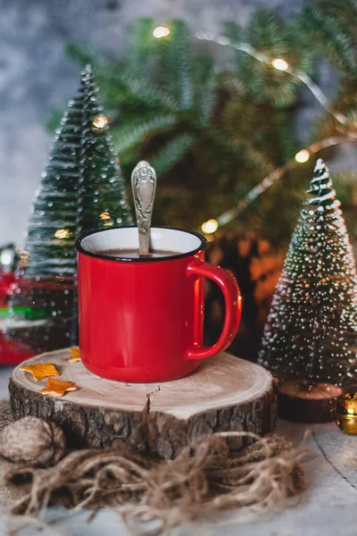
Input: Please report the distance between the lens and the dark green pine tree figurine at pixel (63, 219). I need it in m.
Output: ~0.848 meters.
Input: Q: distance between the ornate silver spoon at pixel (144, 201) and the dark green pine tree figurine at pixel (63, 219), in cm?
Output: ~12.3 centimeters.
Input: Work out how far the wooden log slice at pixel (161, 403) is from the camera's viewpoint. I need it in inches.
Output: ~27.7 inches.
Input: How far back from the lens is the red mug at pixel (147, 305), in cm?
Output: ~71.7 centimeters.
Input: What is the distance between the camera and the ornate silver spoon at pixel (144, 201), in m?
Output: ~0.743 meters.
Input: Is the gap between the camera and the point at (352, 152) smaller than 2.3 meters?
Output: Yes.
